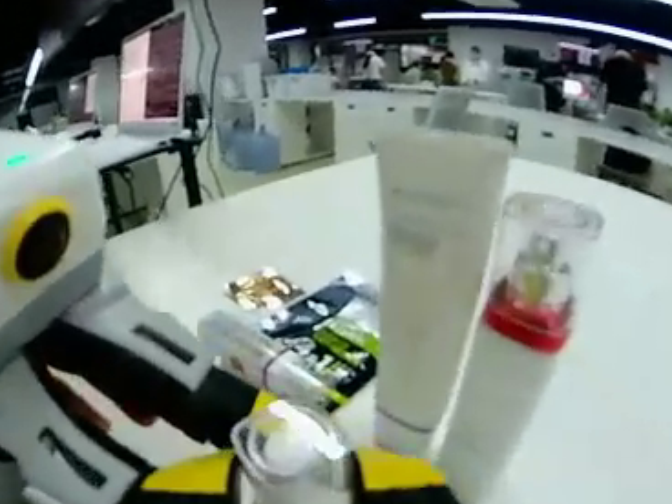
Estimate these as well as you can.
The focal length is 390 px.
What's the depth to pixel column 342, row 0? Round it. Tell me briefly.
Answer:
Along the camera's viewing axis, pixel column 342, row 0 is 510 centimeters out.
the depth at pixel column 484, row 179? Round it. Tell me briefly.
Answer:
Pixel column 484, row 179 is at a depth of 13 centimeters.
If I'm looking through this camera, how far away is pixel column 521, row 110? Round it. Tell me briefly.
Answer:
Pixel column 521, row 110 sits 250 centimeters from the camera.
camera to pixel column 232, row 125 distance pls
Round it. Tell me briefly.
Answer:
Pixel column 232, row 125 has a depth from the camera of 417 centimeters.
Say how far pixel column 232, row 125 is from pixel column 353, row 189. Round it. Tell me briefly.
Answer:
The distance separating pixel column 232, row 125 and pixel column 353, row 189 is roughly 391 centimeters.
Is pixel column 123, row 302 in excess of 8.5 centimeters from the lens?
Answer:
Yes
